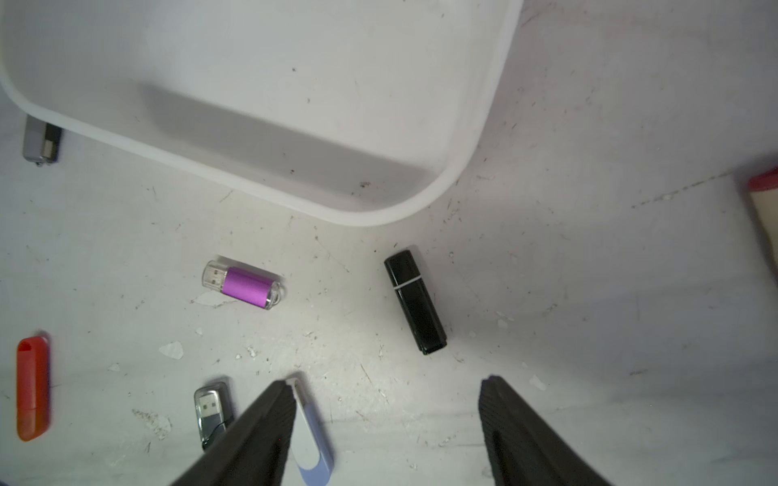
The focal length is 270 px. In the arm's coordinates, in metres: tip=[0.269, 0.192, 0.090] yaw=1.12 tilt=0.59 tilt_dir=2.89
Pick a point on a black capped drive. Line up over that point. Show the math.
Black capped drive: at (415, 300)
Going straight down, the gripper lands at: (401, 340)
Error right in the image ≈ 0.008 m
Error up in the image ≈ 0.024 m
Image right, in the arm's axes = (cos(yaw), sin(yaw)) = (cos(1.12), sin(1.12)) = (0.436, 0.900)
Image up, in the arm's axes = (-sin(yaw), cos(yaw)) = (-0.900, 0.436)
Move = error right * image right + error up * image up = 0.008 * (0.436, 0.900) + 0.024 * (-0.900, 0.436) = (-0.018, 0.018) m
Target = tip + move = (0.269, 0.192) + (-0.018, 0.018) = (0.251, 0.210) m
Distance to move = sqrt((-0.018)^2 + 0.018^2) = 0.025 m
Already lined up (within 0.02 m)? 0.025 >= 0.02, so no
